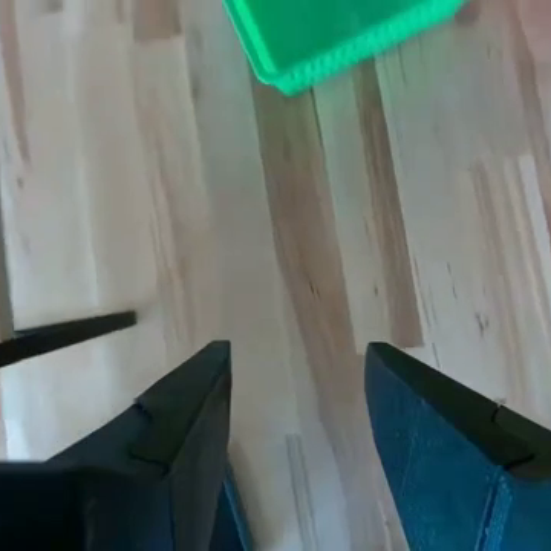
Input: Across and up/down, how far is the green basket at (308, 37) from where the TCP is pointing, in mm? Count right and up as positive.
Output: [+22, +98]
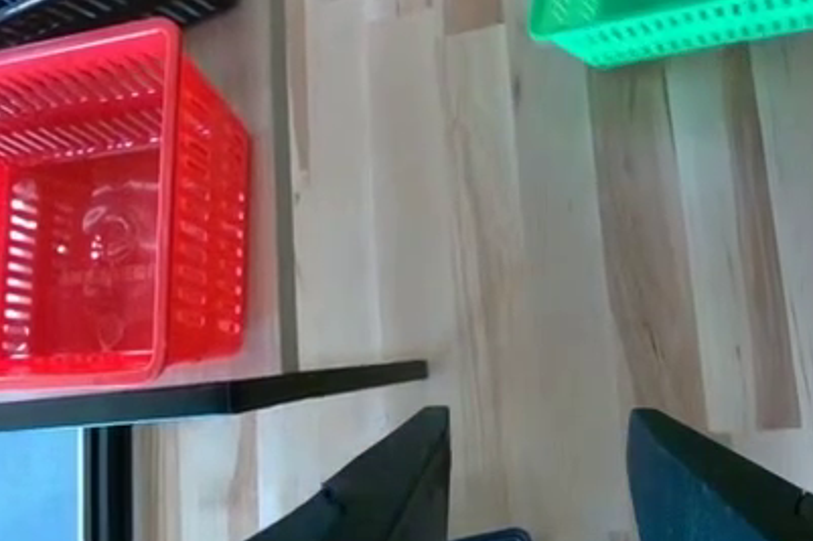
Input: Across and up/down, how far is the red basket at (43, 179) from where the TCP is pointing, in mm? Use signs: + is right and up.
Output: [-204, +19]
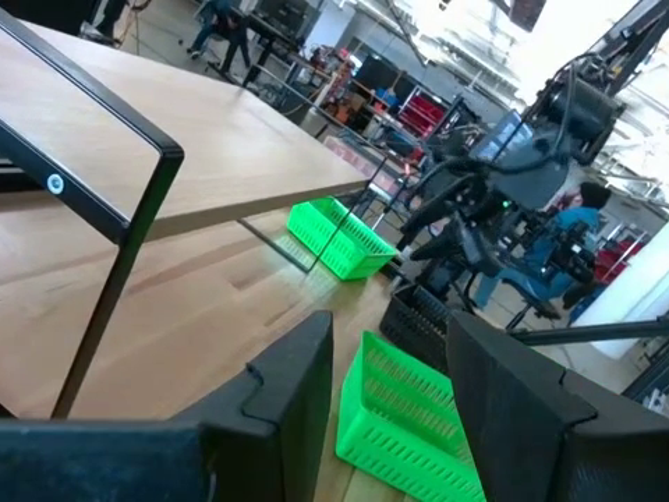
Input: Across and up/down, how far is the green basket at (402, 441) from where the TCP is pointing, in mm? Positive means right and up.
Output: [+22, -186]
